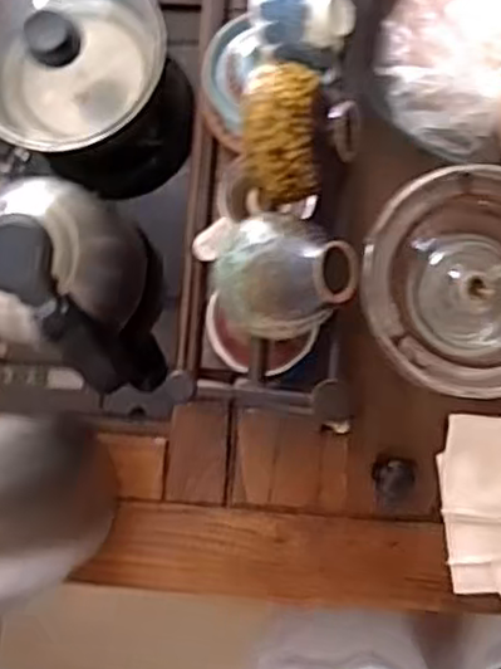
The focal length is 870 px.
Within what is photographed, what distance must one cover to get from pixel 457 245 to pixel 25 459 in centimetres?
35.7

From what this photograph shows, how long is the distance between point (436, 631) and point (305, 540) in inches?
17.39

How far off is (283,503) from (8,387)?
0.264 metres

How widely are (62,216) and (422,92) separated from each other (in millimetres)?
279

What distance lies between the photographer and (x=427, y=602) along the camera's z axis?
2.282 feet

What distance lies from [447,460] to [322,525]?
0.365ft

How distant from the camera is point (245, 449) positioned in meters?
0.710

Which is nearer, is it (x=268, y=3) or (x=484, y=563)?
(x=268, y=3)

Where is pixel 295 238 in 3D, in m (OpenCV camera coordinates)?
(0.025, -0.054, 0.481)

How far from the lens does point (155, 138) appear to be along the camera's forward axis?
30.30 inches

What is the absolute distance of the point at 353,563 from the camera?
70.2cm

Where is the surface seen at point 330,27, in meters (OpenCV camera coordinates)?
(0.050, -0.193, 0.528)

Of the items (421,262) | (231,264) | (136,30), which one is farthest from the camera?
(136,30)

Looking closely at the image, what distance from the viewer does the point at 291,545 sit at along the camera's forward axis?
2.298ft

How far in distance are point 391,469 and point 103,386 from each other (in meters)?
0.227

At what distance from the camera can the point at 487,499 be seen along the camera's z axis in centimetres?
66.1

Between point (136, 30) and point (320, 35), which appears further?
point (136, 30)

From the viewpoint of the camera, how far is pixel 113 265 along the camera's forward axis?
2.228 ft

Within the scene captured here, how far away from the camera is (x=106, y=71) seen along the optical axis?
75.7 centimetres

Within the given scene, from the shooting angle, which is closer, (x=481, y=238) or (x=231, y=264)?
(x=231, y=264)

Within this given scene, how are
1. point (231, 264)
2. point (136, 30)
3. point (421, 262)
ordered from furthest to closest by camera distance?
point (136, 30) > point (421, 262) > point (231, 264)

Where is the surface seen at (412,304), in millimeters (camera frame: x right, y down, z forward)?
(125, -23, 665)

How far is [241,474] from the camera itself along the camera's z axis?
0.710 meters
